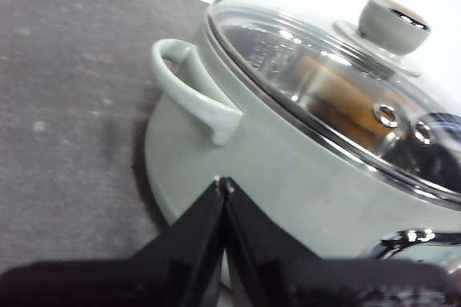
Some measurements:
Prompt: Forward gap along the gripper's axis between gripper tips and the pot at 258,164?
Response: About 5.7 centimeters.

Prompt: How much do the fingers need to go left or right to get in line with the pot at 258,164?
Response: 1.8 centimeters to the right.

